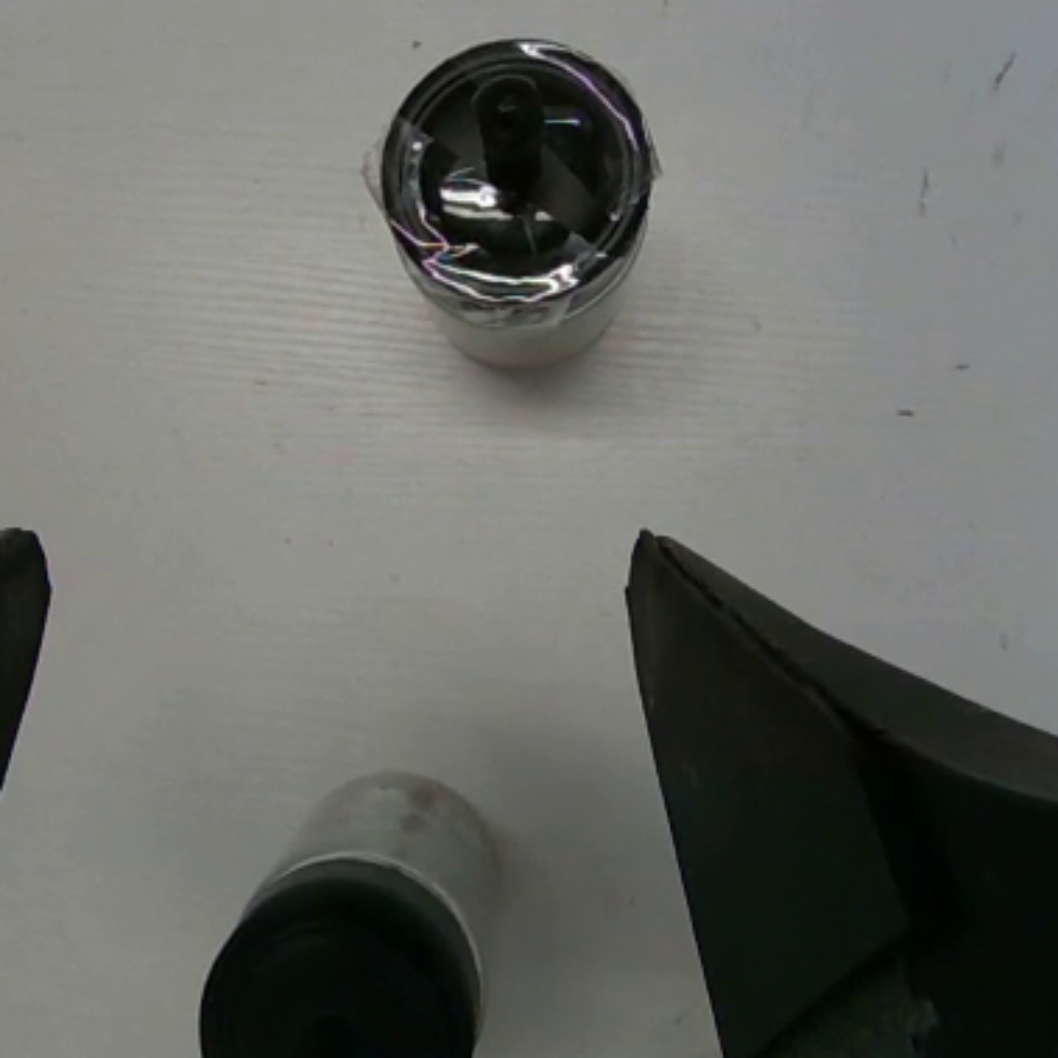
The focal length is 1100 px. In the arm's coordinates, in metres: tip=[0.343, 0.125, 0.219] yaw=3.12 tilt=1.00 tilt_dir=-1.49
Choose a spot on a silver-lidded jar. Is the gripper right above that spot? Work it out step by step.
Silver-lidded jar: pixel (512, 171)
Where the gripper would land: (460, 559)
Offset right in the picture ≈ 0.021 m
Offset up in the picture ≈ 0.081 m
Picture right, in the arm's axes = (cos(yaw), sin(yaw)) = (cos(3.12), sin(3.12)) = (-1.000, 0.022)
Picture up, in the arm's axes = (-sin(yaw), cos(yaw)) = (-0.022, -1.000)
Move = offset right × picture right + offset up × picture up = 0.021 × (-1.000, 0.022) + 0.081 × (-0.022, -1.000) = (-0.023, -0.081) m
Target = tip + move = (0.343, 0.125) + (-0.023, -0.081) = (0.320, 0.044) m
Length of the move = √((-0.023)² + (-0.081)²) = 0.084 m
Lined up (within 0.02 m)? 0.084 ≥ 0.02, so no
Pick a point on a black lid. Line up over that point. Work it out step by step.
Black lid: pixel (344, 981)
Where the gripper would land: (460, 559)
Offset right in the picture ≈ -0.016 m
Offset up in the picture ≈ -0.091 m
Picture right, in the arm's axes = (cos(yaw), sin(yaw)) = (cos(3.12), sin(3.12)) = (-1.000, 0.022)
Picture up, in the arm's axes = (-sin(yaw), cos(yaw)) = (-0.022, -1.000)
Move = offset right × picture right + offset up × picture up = -0.016 × (-1.000, 0.022) + (-0.091) × (-0.022, -1.000) = (0.018, 0.091) m
Target = tip + move = (0.343, 0.125) + (0.018, 0.091) = (0.361, 0.216) m
Length of the move = √(0.018² + 0.091²) = 0.093 m
Already lined up (within 0.02 m)? 0.093 ≥ 0.02, so no
